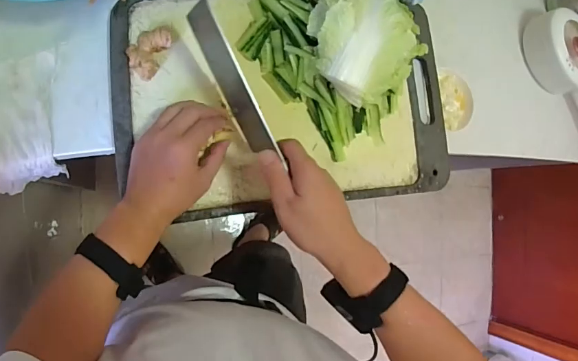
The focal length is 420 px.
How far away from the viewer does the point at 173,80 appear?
0.458 meters

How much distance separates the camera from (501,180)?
1527mm

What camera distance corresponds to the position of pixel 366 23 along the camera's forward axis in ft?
1.464

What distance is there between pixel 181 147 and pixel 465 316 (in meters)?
1.459

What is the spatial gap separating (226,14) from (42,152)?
0.866 feet

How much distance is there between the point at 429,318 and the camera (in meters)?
0.367

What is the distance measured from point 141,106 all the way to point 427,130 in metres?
0.360

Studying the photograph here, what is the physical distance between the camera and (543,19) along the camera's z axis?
81.7 cm

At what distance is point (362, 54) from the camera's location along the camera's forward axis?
1.479 ft

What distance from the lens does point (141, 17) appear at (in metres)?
0.448

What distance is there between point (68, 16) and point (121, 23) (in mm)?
72

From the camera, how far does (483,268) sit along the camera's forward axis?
1488mm

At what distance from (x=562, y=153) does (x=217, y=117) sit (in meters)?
0.792

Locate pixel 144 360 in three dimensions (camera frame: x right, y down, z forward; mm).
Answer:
(-121, 144, 310)

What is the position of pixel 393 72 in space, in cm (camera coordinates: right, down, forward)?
(12.2, -13.1, 48.4)

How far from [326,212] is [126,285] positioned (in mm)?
198

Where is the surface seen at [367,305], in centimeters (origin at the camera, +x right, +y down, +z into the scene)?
(7.5, 11.8, 38.5)

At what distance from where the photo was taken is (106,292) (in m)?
0.348
